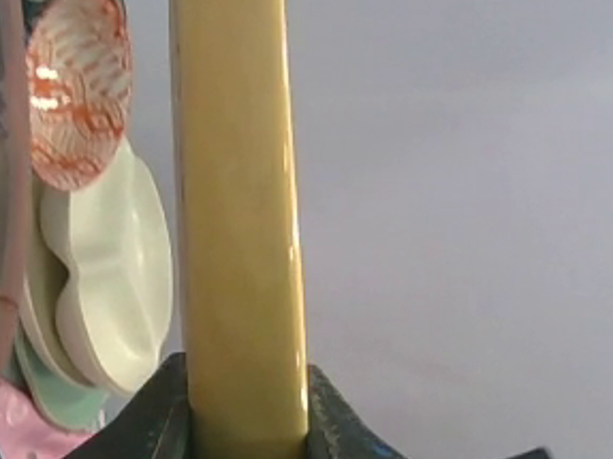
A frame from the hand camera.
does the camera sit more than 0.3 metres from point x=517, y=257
yes
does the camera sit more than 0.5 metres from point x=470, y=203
yes
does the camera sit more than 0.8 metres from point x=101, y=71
no
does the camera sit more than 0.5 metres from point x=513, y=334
yes
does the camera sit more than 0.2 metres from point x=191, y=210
no
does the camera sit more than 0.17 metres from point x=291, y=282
no
